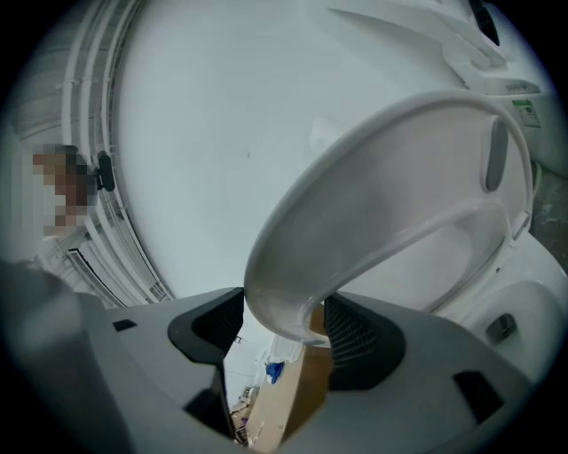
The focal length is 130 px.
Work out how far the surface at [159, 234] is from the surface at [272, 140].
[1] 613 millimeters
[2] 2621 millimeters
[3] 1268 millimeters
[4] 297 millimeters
[3]
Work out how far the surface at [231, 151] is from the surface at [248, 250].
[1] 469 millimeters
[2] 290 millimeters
[1]
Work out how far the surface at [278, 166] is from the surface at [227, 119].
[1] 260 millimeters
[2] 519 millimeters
[1]
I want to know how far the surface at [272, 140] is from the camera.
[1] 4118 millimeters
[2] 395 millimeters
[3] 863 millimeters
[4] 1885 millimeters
[2]
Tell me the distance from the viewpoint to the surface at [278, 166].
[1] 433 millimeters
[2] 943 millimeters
[1]
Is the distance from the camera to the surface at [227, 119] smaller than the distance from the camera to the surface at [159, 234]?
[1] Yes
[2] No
[1]
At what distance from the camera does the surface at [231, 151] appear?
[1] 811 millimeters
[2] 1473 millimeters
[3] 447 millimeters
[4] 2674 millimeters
[3]
